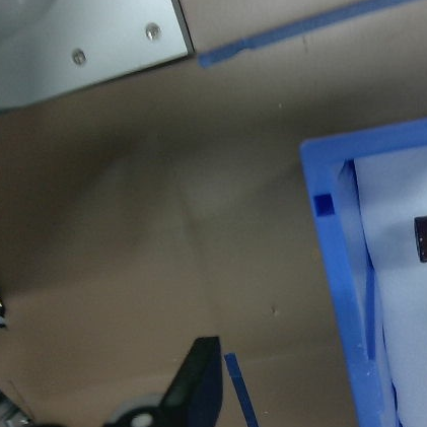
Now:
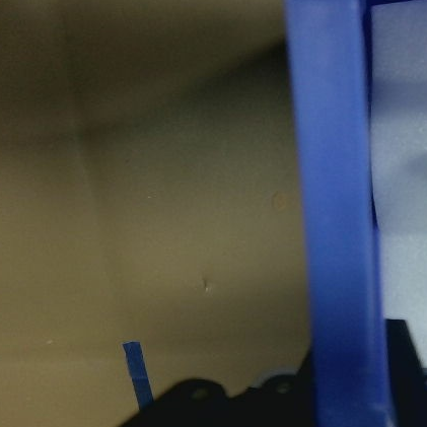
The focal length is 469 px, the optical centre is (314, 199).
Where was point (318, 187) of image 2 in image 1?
[334, 277]
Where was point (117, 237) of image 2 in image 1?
[214, 288]
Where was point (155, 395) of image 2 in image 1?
[247, 387]
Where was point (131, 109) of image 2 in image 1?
[216, 209]
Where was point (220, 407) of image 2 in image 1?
on the gripper
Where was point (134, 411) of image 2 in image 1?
[234, 399]
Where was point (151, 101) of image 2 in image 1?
[228, 204]
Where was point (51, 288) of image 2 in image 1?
[174, 324]
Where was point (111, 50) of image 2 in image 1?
[201, 176]
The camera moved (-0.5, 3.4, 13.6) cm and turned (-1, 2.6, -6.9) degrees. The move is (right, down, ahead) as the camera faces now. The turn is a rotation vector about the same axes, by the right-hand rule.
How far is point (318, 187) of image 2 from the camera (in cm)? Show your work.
Same point in image 1: (334, 277)
Lens distortion: small
Without the rotation = (334, 277) rotated by (1, -2.6, 6.9) degrees = (304, 269)
Disparity in y = 269 - 187 = 82 px
Pixels from centre = 269 - 199 = 70 px
Depth = (focal length * move down - pixels from centre * move ahead) / disparity = (469 * 3.4 - 70 * 13.6) / 82 = (1594.6 - 952) / 82 = 642.6 / 82 = 7.8 cm
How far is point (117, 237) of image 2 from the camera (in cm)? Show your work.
Same point in image 1: (214, 288)
Lens distortion: small
Without the rotation = (214, 288) rotated by (1, -2.6, 6.9) degrees = (182, 266)
Disparity in x = 182 - 117 = 65 px
Pixels from centre = 182 - 314 = -132 px
Depth = (focal length * move right - pixels from centre * move ahead) / disparity = (469 * (-0.5) - (-132) * 13.6) / 65 = (-234.5 - (-1795.2)) / 65 = 1560.7 / 65 = 24.0 cm
